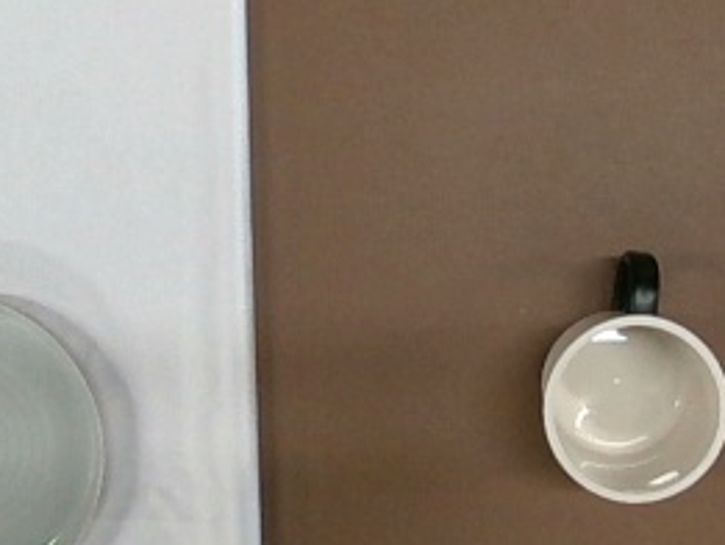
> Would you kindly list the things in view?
There is a mug with a dark handle, a round grey-green object, a brown surface and a white surface.
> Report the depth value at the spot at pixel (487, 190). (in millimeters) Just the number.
618
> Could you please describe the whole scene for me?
A white mug with a black handle sits on a brown surface, seen from above, and it looks empty. To the left is a white surface with a round grey-green object, perhaps a plate, partly cut off by the edge of the photo.
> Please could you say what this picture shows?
It shows a top-down view of a light-coloured mug on a brown surface, beside a white area with part of a round greyish item on it.
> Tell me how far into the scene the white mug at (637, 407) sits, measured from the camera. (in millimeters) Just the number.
611
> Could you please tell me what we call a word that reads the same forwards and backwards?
It is called a palindrome.
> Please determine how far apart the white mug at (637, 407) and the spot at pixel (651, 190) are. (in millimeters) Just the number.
126
